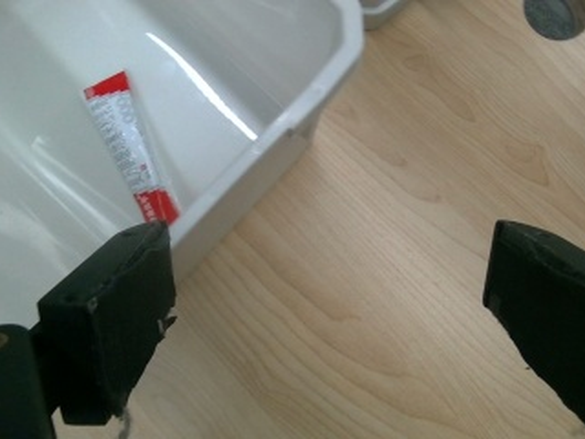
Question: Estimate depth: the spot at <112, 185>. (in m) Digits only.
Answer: 0.263

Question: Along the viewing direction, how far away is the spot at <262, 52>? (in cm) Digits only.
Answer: 27.1

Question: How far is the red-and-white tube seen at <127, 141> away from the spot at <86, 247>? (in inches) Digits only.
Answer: 2.9

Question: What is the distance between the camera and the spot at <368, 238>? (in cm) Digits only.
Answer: 26.3

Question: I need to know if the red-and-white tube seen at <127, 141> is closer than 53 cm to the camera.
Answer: Yes.

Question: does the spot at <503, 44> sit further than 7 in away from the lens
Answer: Yes.

